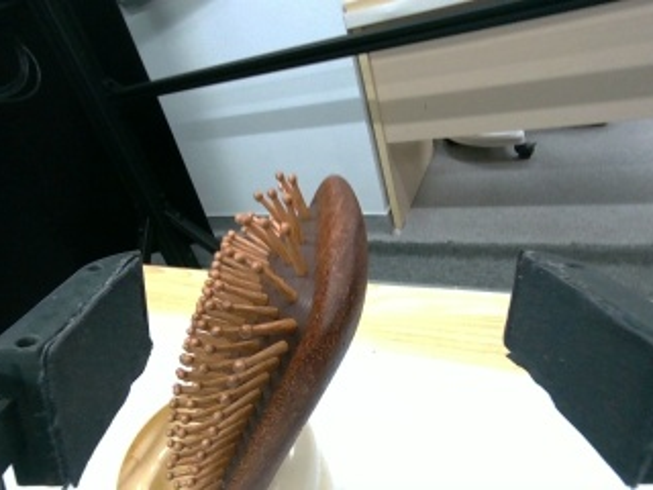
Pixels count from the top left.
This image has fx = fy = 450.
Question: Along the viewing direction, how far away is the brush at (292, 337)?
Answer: 4.3 inches

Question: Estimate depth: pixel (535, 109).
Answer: 46.9 inches

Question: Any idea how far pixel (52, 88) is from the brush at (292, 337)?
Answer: 58.4 inches

